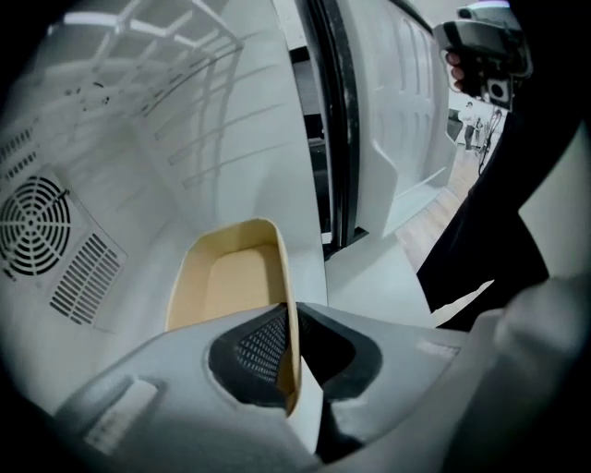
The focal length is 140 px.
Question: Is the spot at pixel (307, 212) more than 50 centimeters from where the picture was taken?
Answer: No.

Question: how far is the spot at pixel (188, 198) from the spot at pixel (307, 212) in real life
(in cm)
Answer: About 18.8 centimeters, straight-line.

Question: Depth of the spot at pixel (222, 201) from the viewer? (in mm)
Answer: Estimated at 194 millimeters.

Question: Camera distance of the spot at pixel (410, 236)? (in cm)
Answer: It's about 90.5 centimeters away.

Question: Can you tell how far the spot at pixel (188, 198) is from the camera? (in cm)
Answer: Looks like 18.4 centimeters.

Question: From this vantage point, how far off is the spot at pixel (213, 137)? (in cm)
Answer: The depth is 12.9 centimeters.

